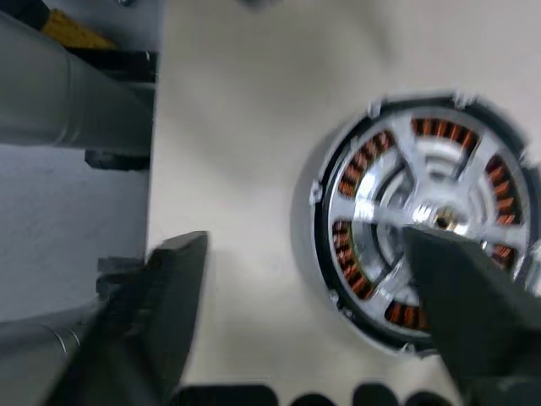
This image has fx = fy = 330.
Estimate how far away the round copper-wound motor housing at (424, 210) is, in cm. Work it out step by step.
Real size ≈ 8.9 cm
Edges: (325, 282), (522, 141)
Size in pixels = sqrt((522 - 325)^2 + (282 - 141)^2) = 242 px
Distance from the camera = focal length * real size / size in pixels = 330 * 8.9 / 242 = 12.1 cm
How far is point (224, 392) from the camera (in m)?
0.056
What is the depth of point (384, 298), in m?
0.117
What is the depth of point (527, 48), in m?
0.151
